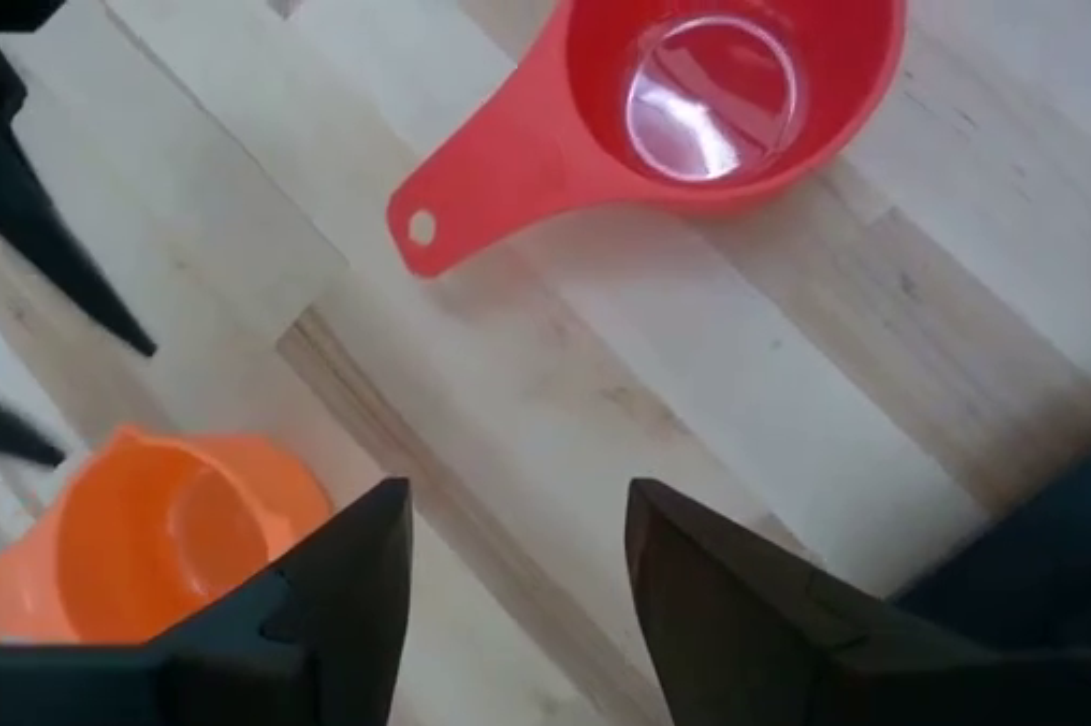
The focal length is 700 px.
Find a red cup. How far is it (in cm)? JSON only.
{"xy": [675, 104], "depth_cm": 21.3}
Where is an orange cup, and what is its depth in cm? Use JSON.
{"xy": [179, 514], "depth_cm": 26.6}
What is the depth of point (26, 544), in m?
0.23
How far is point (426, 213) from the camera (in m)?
0.20
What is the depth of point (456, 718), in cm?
24.7
